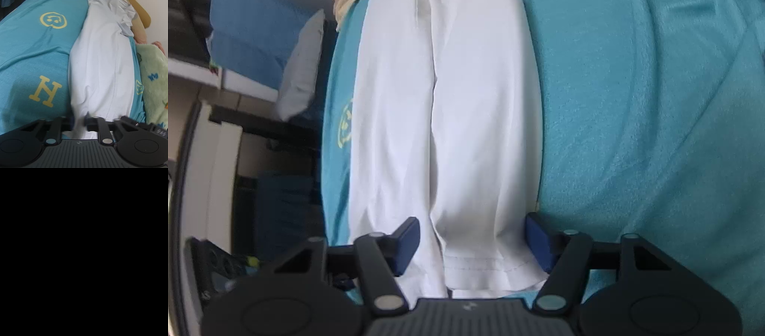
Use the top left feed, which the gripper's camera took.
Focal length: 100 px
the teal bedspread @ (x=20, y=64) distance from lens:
13.2 centimetres
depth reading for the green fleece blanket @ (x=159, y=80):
34.6 centimetres
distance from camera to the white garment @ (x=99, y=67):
22.3 centimetres
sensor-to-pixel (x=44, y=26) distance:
17.4 centimetres
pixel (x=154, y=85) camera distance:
35.7 centimetres
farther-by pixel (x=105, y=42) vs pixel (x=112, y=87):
4.5 centimetres
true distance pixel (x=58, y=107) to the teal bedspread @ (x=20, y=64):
9.7 centimetres
